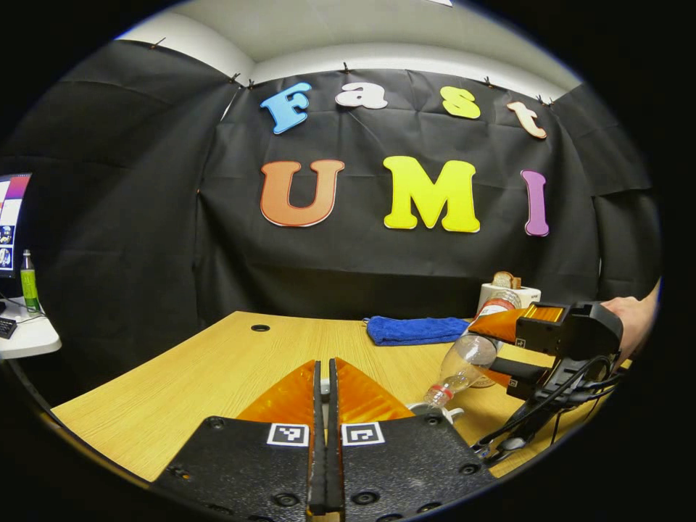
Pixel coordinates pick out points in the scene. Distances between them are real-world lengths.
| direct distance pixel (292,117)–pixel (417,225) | 74 centimeters |
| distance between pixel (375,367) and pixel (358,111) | 101 centimeters |
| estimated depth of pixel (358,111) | 77 centimeters |
